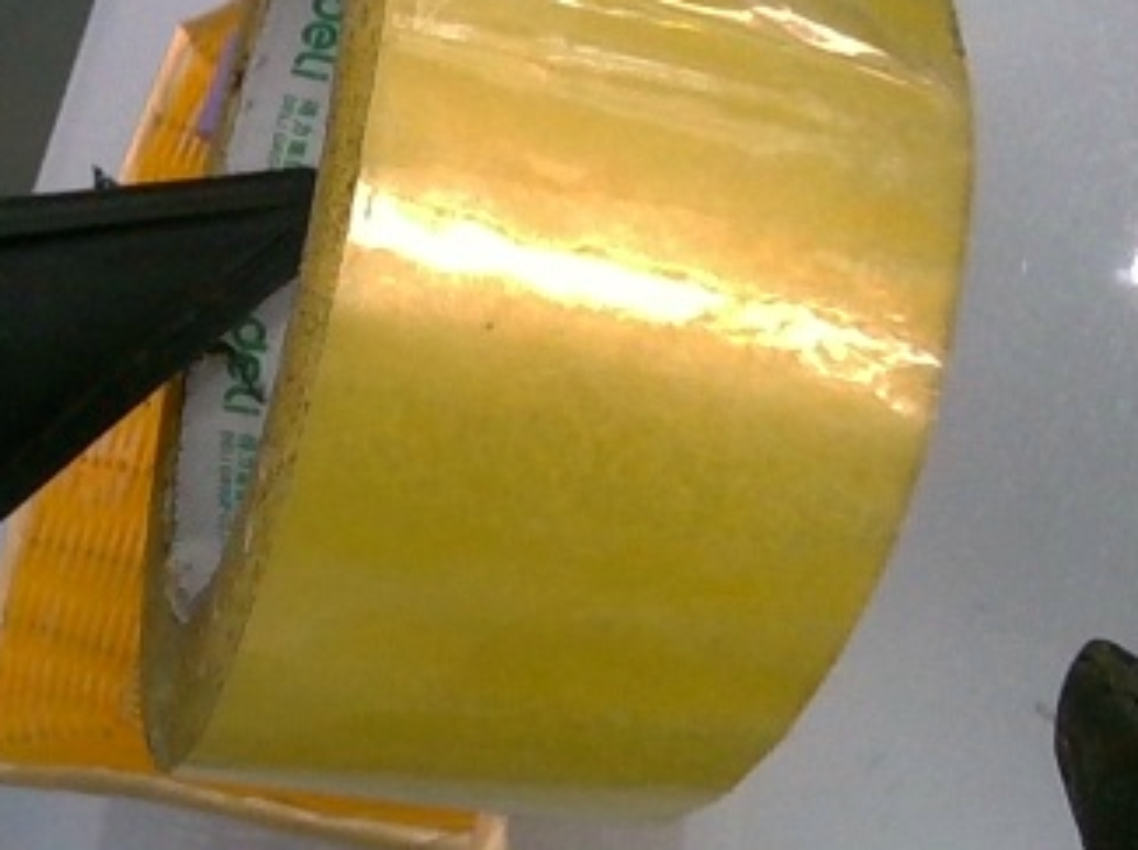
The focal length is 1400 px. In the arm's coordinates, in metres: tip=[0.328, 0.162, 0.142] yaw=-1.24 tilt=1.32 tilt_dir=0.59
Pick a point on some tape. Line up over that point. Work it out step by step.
Tape: at (526, 508)
Where the gripper would land: (477, 678)
Offset right in the image: about 0.010 m
Offset up in the image: about 0.006 m
Image right, in the arm's axes = (cos(yaw), sin(yaw)) = (cos(-1.24), sin(-1.24)) = (0.325, -0.946)
Image up, in the arm's axes = (-sin(yaw), cos(yaw)) = (0.946, 0.325)
Move = offset right * image right + offset up * image up = 0.010 * (0.325, -0.946) + 0.006 * (0.946, 0.325) = (0.009, -0.008) m
Target = tip + move = (0.328, 0.162) + (0.009, -0.008) = (0.337, 0.154) m
Length of the move = sqrt(0.009^2 + (-0.008)^2) = 0.012 m
Lined up before the move (within 0.02 m)? 0.012 < 0.02, so yes
